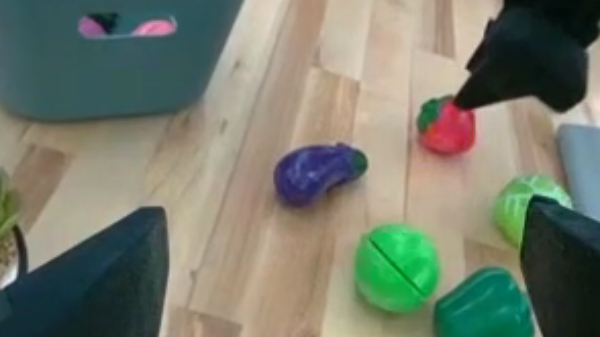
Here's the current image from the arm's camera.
**Question:** Which horizontal direction in the frame leads the purple eggplant toy at (x=329, y=164) to the dark green toy pepper?
**Answer:** right

**Question:** Which direction must the round lime-green toy at (x=398, y=262) be moved, horizontally, to be centred in the photograph?
**Answer:** left

**Question:** Which way does the purple eggplant toy at (x=329, y=164) have to go in the picture to reach the dark green toy pepper? Up or down?
**Answer:** down

**Question:** Given a maximum jaw aperture of 9.6 centimeters, is the round lime-green toy at (x=398, y=262) narrow enough to be grasped between the jaws? (Y/N)
**Answer:** Y

**Question:** is the dark green toy pepper down or up from the round lime-green toy at (x=398, y=262) in the photo? one word answer
**Answer:** down

